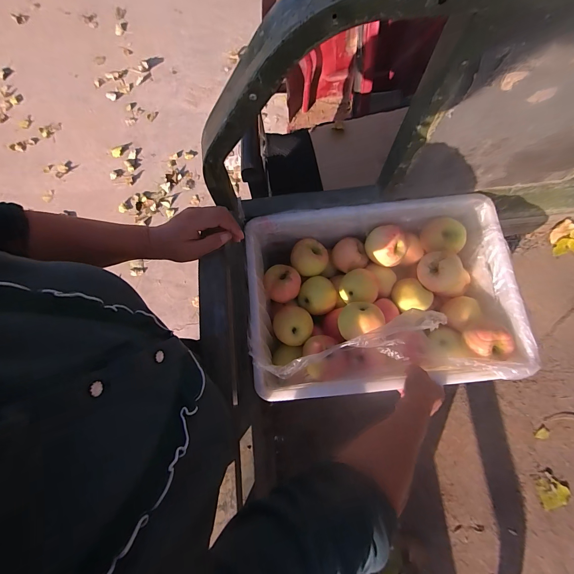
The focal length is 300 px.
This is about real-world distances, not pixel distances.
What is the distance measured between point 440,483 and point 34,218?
3.061ft

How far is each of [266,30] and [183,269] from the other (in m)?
1.308

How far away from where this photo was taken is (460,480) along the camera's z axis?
72.0 centimetres

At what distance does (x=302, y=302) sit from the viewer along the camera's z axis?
653 mm

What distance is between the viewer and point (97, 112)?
175.6cm

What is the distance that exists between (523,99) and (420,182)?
0.183 m

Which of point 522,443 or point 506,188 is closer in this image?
point 506,188

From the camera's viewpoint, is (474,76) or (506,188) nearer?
(474,76)

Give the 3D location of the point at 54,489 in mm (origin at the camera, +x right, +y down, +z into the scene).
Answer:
(-129, 112, 169)

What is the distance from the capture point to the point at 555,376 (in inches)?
30.61

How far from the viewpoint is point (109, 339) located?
0.261 meters

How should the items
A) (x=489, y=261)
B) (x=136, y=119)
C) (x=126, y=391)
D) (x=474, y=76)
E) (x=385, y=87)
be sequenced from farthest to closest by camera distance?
1. (x=136, y=119)
2. (x=385, y=87)
3. (x=489, y=261)
4. (x=474, y=76)
5. (x=126, y=391)

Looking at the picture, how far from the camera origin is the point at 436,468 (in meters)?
0.730

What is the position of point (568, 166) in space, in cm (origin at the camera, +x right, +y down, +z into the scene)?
(50.2, -21.5, 54.3)

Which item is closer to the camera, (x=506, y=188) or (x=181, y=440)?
(x=181, y=440)

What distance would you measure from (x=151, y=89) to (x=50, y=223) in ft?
6.022

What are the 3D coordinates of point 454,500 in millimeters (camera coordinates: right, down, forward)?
(389, 498, 709)

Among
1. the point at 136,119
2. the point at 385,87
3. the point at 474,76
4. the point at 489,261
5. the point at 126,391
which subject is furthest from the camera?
the point at 136,119

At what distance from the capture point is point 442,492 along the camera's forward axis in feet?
2.342

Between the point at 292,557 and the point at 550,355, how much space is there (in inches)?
34.83

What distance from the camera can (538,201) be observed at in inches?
29.68

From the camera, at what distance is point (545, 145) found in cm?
48.6

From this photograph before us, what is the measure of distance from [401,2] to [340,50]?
1113mm
